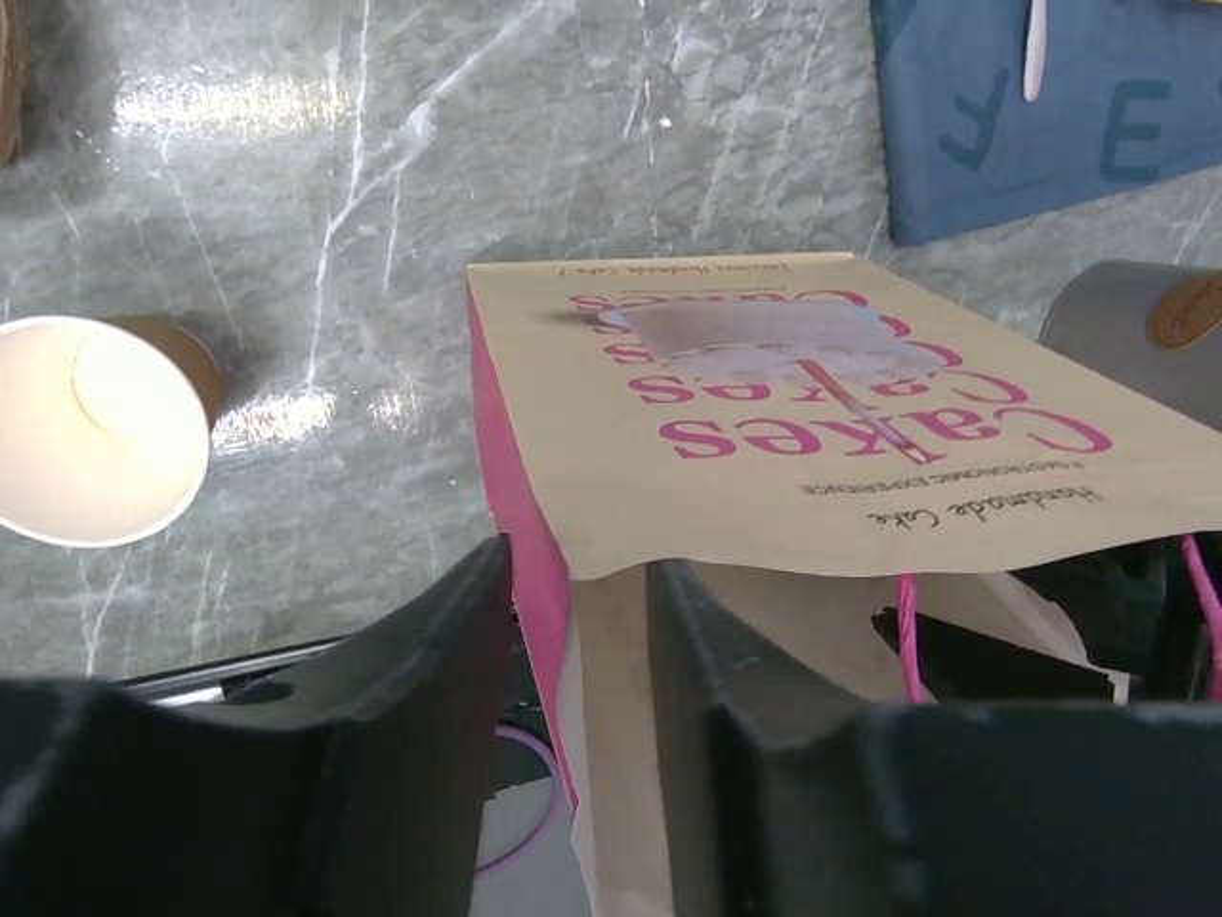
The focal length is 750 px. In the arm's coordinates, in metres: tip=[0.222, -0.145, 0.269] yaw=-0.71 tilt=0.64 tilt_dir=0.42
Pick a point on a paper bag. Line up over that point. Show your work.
Paper bag: at (799, 425)
Where the gripper would land: (550, 506)
Error right in the picture ≈ 0.077 m
Error up in the picture ≈ 0.008 m
Picture right, in the arm's axes = (cos(yaw), sin(yaw)) = (cos(-0.71), sin(-0.71)) = (0.758, -0.652)
Picture up, in the arm's axes = (-sin(yaw), cos(yaw)) = (0.652, 0.758)
Move = error right × picture right + error up × picture up = 0.077 × (0.758, -0.652) + 0.008 × (0.652, 0.758) = (0.064, -0.044) m
Goal = tip + move = (0.222, -0.145) + (0.064, -0.044) = (0.286, -0.189) m
Length of the move = √(0.064² + (-0.044)²) = 0.078 m
Lined up already (within 0.02 m)? 0.078 ≥ 0.02, so no
